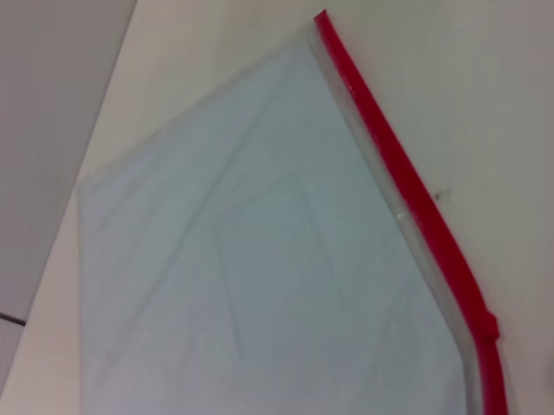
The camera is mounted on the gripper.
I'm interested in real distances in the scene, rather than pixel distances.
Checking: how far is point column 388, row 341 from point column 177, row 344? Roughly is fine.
They're about 0.12m apart.

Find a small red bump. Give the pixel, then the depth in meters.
column 492, row 327, 0.20m

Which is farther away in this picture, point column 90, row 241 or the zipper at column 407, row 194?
Probably point column 90, row 241.

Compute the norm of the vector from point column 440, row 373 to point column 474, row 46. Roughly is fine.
They're about 0.17m apart.

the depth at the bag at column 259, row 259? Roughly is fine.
Roughly 0.29m from the viewpoint.

